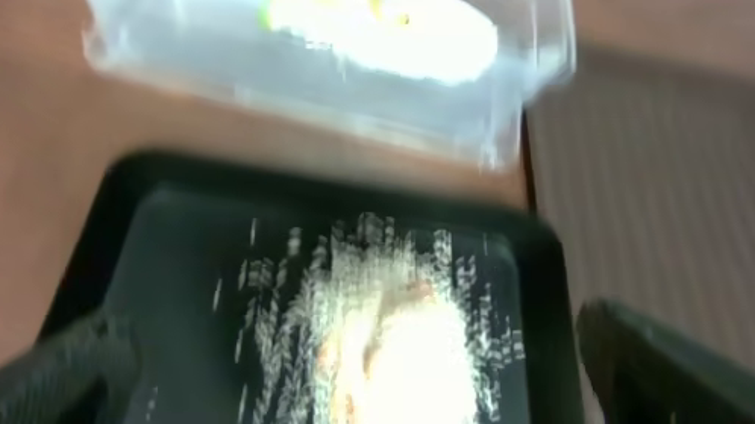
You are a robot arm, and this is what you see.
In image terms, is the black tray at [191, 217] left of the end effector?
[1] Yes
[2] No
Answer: 1
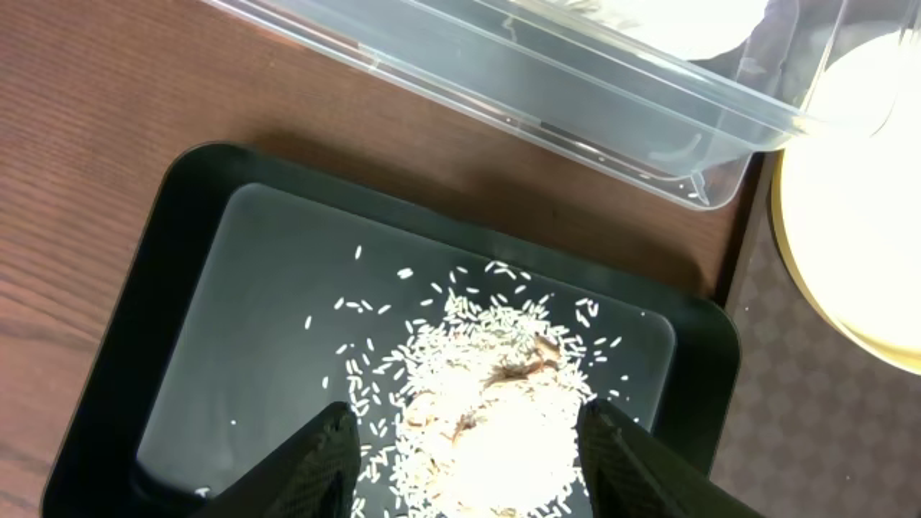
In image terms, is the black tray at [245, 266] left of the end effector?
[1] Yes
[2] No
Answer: 1
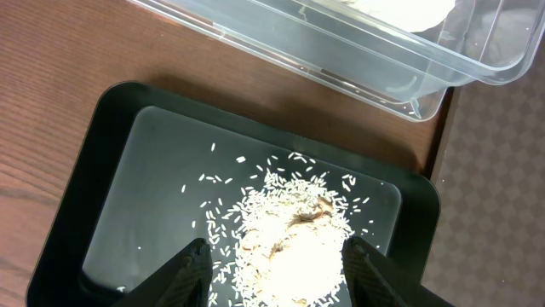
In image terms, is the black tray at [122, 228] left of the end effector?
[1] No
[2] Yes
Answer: 2
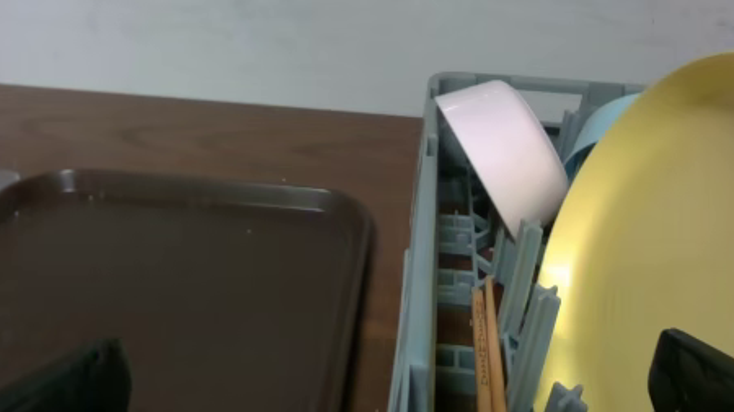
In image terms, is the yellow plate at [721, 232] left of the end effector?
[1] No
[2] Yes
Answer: 1
